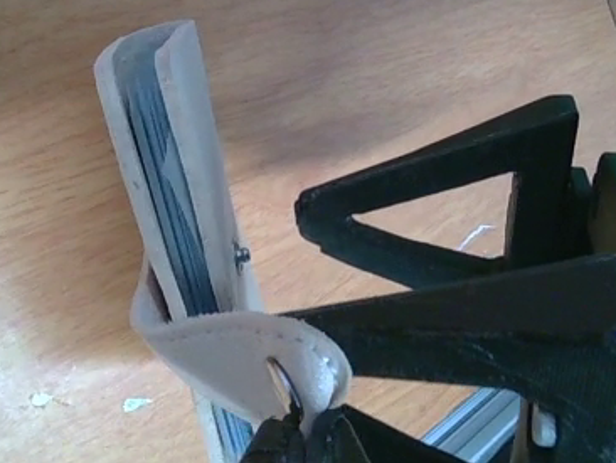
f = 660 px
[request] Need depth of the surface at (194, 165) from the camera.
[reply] 4.7 in
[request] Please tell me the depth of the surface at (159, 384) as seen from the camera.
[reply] 8.0 in
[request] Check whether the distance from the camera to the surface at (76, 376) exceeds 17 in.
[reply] nope
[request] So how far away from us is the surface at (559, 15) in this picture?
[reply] 12.7 in
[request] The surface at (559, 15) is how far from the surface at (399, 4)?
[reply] 4.8 in
